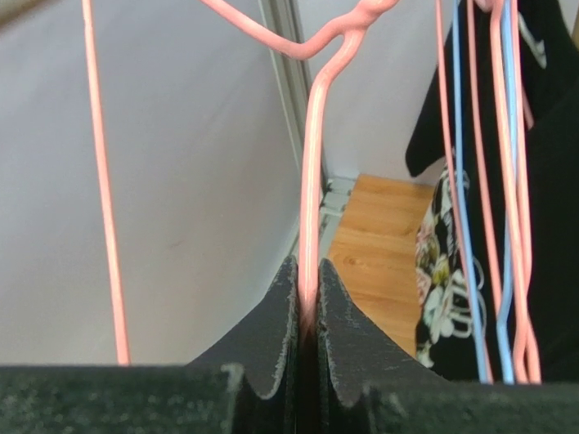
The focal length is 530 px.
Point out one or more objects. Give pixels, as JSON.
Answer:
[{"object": "thin pink hanger", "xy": [313, 152]}]

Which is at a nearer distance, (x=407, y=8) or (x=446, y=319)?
(x=446, y=319)

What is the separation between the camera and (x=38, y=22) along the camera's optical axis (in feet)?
1.101

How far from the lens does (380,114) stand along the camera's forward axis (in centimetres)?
69.1

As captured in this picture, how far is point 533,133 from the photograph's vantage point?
269 mm

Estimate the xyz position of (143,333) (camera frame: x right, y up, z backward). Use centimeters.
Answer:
(-13.7, -10.9, -50.8)

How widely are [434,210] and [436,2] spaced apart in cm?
20.6

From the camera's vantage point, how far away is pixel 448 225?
47.4cm

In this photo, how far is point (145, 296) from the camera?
50.0 cm

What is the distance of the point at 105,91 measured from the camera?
40.1 centimetres

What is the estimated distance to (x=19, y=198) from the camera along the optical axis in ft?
1.148

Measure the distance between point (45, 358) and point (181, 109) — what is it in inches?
9.41

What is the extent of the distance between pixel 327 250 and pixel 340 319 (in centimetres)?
63.4

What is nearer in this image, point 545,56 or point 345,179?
point 545,56

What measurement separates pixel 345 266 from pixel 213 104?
280mm

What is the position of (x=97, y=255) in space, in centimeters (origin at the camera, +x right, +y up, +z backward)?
(-15.2, -3.1, -43.0)

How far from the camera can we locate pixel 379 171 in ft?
2.548

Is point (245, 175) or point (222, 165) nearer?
point (222, 165)
